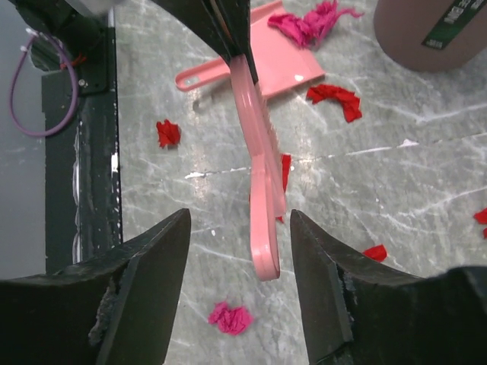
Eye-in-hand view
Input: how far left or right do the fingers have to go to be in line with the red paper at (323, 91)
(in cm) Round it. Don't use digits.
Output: right by eleven centimetres
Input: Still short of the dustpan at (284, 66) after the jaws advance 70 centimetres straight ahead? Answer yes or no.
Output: no
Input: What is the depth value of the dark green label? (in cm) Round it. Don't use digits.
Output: thirty-three centimetres
